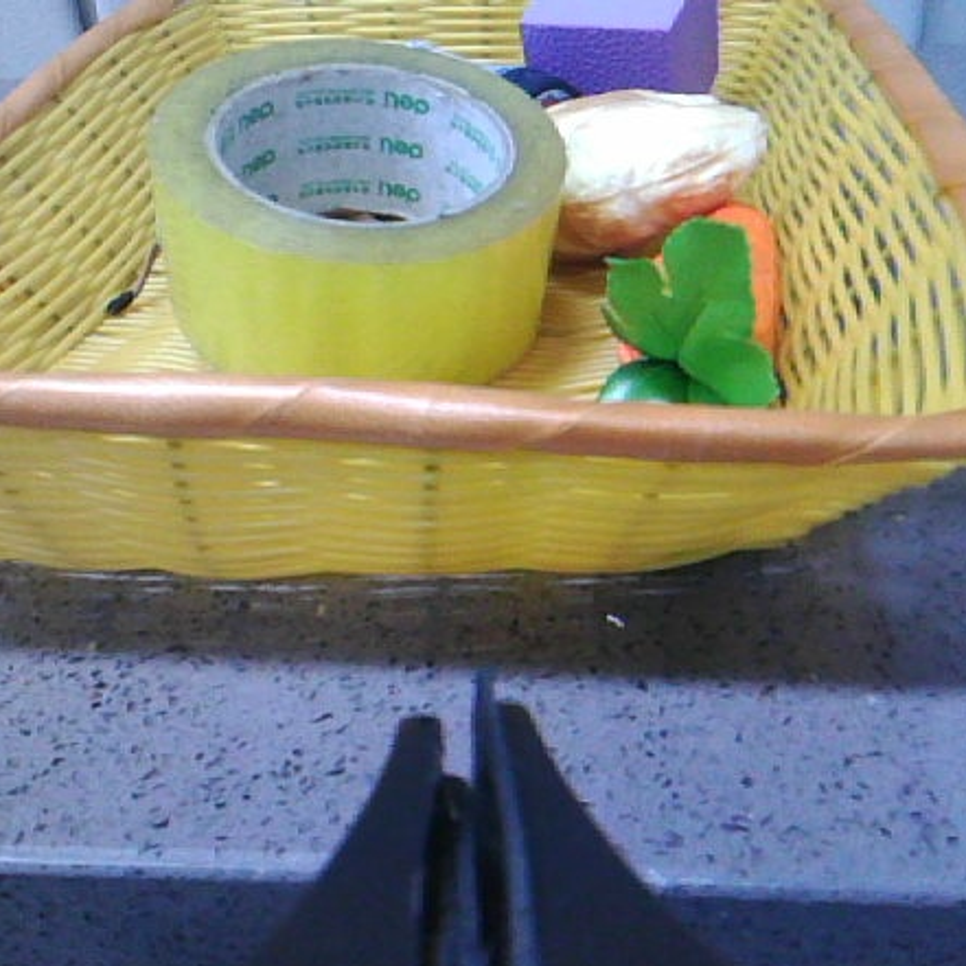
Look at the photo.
1. In photo terms, if a rope tied to the bread-like toy is pulled leftwards, does the bread-like toy move toward the centre or away from the centre?
A: toward the centre B: away from the centre
A
2. If I flick the bread-like toy sideways toward whichever left-or-right border of the image is farthest, does it go left or right?
A: left B: right
A
